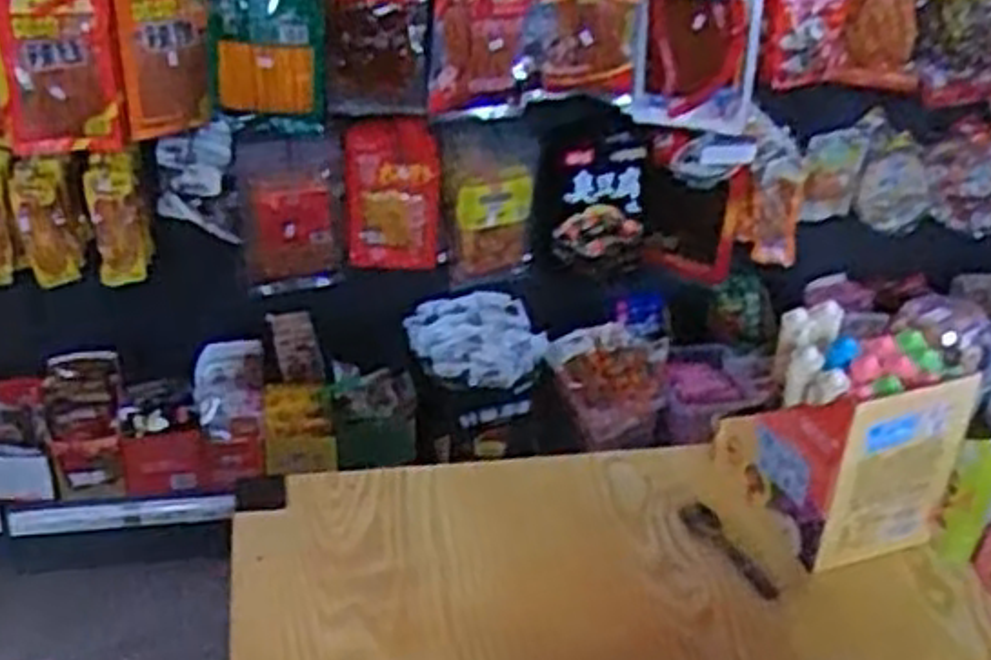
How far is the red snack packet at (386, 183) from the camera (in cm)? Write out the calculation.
Edge pixels: (391, 117), (391, 270)
Actual size ≈ 25.7 cm
Apparent size = 270 - 117 = 153 px
Focal length ≈ 1140 px
Distance = focal length * actual size / apparent size = 1140 * 25.7 / 153 = 191.5 cm
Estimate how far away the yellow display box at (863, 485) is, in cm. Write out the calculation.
Edge pixels: (712, 443), (979, 396)
Actual size ≈ 20.6 cm
Apparent size = sqrt((979 - 712)^2 + (443 - 396)^2) = 271 px
Distance = focal length * actual size / apparent size = 1140 * 20.6 / 271 = 86.7 cm
